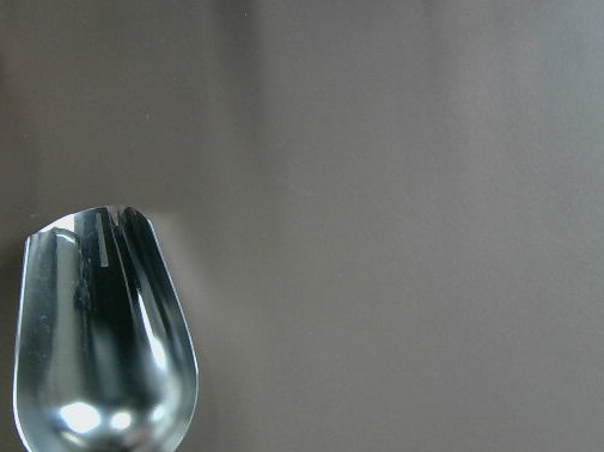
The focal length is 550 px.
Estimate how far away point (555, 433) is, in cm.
34.0
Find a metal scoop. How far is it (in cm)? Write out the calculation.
Location: (107, 350)
Edge pixels: (14, 352), (194, 352)
Size in pixels = 194 - 14 = 180 px
Actual size ~ 9.5 cm
Depth = focal length * actual size / size in pixels = 550 * 9.5 / 180 = 29.0 cm
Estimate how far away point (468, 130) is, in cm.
33.4
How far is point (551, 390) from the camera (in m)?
0.340
